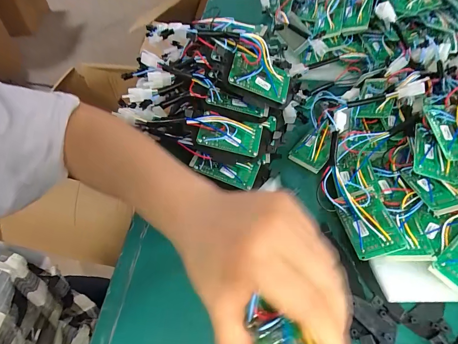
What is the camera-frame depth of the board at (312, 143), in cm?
40.4
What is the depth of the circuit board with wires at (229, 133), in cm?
37.1
